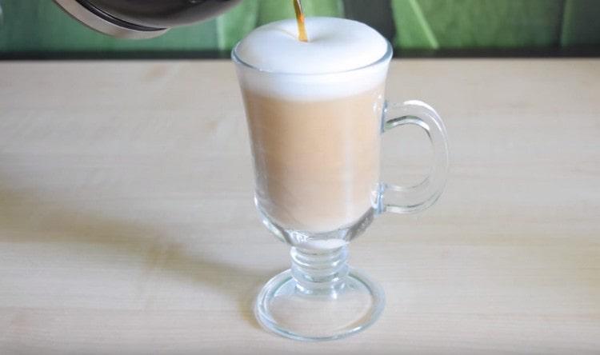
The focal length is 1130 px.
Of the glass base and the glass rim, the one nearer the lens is the glass rim.
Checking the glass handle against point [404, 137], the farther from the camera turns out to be point [404, 137].
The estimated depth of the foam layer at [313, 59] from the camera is 53.9 cm.
